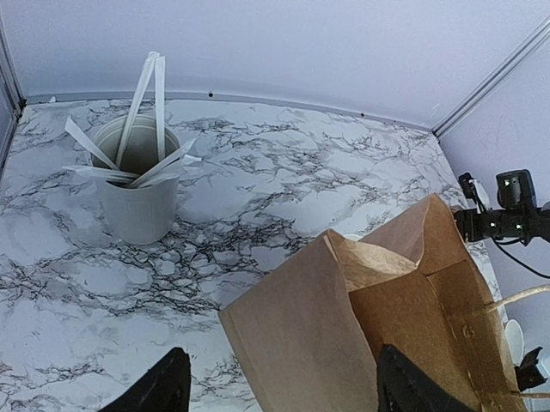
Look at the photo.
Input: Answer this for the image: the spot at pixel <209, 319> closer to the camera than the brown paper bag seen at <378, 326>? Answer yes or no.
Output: no
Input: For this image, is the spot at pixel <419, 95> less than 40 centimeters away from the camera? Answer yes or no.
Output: no
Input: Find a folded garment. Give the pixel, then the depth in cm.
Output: I don't see any folded garment in this image.
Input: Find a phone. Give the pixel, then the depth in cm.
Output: I can't answer that: there isn't a phone in the photo.
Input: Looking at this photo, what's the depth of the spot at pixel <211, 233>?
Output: around 43.4 centimeters
